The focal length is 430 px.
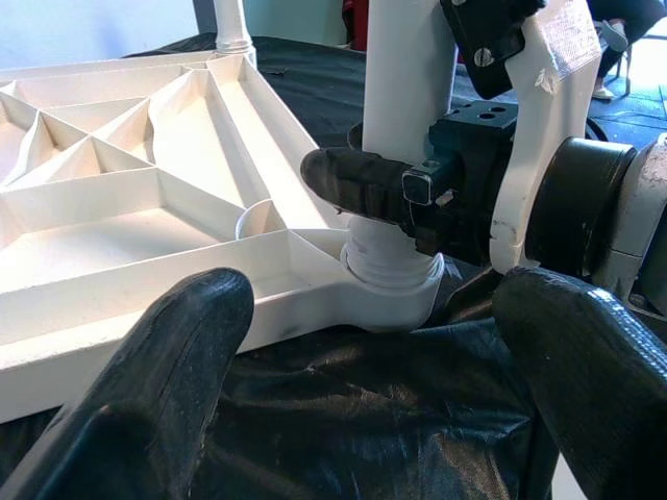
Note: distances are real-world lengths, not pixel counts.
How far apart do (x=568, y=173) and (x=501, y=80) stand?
1.34 inches

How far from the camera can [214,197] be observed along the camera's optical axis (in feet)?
0.76

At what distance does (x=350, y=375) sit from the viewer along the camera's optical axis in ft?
0.57

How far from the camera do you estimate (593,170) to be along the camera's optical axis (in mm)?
122

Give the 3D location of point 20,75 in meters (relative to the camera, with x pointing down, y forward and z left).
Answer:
(-0.168, 0.414, 0.307)

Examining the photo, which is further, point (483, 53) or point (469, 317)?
point (469, 317)

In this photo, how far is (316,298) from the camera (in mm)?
184

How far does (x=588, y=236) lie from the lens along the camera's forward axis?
12.2 centimetres

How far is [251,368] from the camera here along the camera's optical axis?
7.06 inches

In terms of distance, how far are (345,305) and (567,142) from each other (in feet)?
0.35

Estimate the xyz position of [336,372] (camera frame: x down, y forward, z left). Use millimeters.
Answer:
(51, 175, 0)

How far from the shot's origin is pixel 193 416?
6.9 centimetres

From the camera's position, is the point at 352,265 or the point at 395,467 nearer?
the point at 395,467

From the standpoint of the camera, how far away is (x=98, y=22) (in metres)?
0.63

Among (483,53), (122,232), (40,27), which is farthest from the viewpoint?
(40,27)

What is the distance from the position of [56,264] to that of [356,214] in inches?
6.44

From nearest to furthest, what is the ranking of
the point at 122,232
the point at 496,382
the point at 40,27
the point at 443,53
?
the point at 443,53 < the point at 496,382 < the point at 122,232 < the point at 40,27

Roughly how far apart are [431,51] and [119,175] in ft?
0.66

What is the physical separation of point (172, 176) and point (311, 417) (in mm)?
160

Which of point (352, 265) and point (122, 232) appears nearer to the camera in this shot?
point (352, 265)

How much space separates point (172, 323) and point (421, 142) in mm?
113

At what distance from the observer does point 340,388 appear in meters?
0.17

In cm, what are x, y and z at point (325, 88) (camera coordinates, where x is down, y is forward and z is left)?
(-17.7, 47.0, 1.1)
